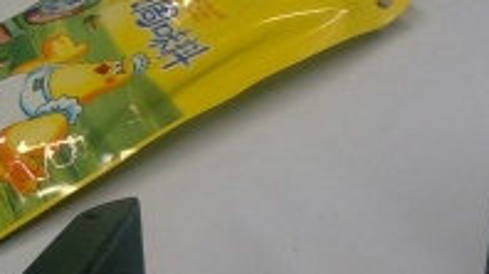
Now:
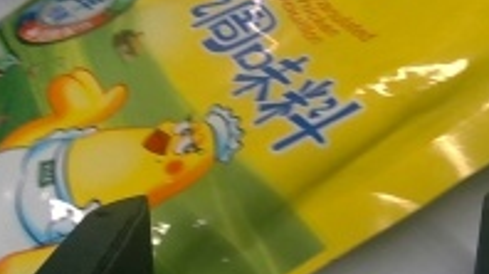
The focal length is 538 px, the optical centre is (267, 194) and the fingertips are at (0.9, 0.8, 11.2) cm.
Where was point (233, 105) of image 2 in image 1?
[147, 52]
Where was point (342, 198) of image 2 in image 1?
[195, 93]
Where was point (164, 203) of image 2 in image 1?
[101, 95]
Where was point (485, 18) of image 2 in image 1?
[286, 8]
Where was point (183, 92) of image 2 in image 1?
[121, 46]
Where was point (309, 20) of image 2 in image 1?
[197, 11]
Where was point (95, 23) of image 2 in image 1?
[73, 12]
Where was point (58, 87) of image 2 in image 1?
[48, 44]
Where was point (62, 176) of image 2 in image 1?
[47, 85]
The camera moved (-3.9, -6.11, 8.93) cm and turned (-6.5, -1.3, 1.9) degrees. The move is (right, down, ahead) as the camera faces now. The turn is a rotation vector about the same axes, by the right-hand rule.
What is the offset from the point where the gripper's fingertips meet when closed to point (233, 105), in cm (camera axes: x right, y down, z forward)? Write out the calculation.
Match in image 1: (147, 52)
Lens distortion: small
Without the rotation = (147, 52) rotated by (6.5, 1.3, -1.9) degrees = (150, -11)
Shift in y = -11 − 105 = -116 px
Pixels from centre = -11 − 194 = -205 px
Depth = (focal length × move down − pixels from centre × move ahead) / shift = (538 × (-6.11) − (-205) × 8.93) / (-116) = (-3287.18 − (-1830.65)) / (-116) = -1456.53 / (-116) = 12.6 cm
Right of the camera = (x − centre x) × depth / focal length = (233 − 267) × 12.6 / 538 = -0.8 cm
Down from the camera = (y − centre y) × depth / focal length = (105 − 194) × 12.6 / 538 = -2.1 cm
From the fingertips = (right, down, depth) − fingertips = (-0.8, -2.1, 12.6) − (0.9, 0.8, 11.2) = (-1.7, -2.9, 1.4) cm
Between the fingers? no
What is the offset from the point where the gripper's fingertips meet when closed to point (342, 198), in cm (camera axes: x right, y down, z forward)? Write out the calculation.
Match in image 1: (195, 93)
Lens distortion: small
Without the rotation = (195, 93) rotated by (6.5, 1.3, -1.9) degrees = (201, 31)
Shift in y = 31 − 198 = -167 px
Pixels from centre = 31 − 194 = -163 px
Depth = (focal length × move down − pixels from centre × move ahead) / shift = (538 × (-6.11) − (-163) × 8.93) / (-167) = (-3287.18 − (-1455.59)) / (-167) = -1831.59 / (-167) = 11.0 cm
Right of the camera = (x − centre x) × depth / focal length = (342 − 267) × 11.0 / 538 = 1.5 cm
Down from the camera = (y − centre y) × depth / focal length = (198 − 194) × 11.0 / 538 = 0.1 cm
From the fingertips = (right, down, depth) − fingertips = (1.5, 0.1, 11.0) − (0.9, 0.8, 11.2) = (0.6, -0.7, -0.2) cm
Between the fingers? yes
